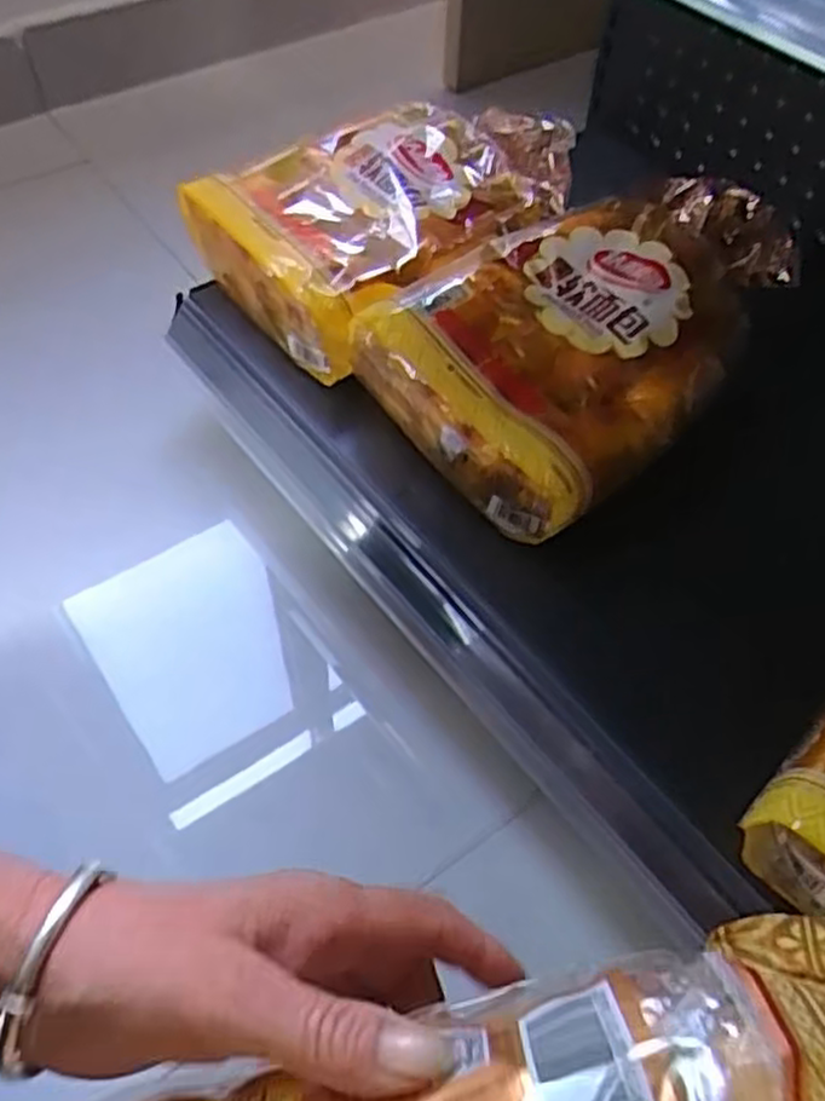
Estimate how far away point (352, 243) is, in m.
0.59
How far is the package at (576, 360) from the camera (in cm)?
55.1
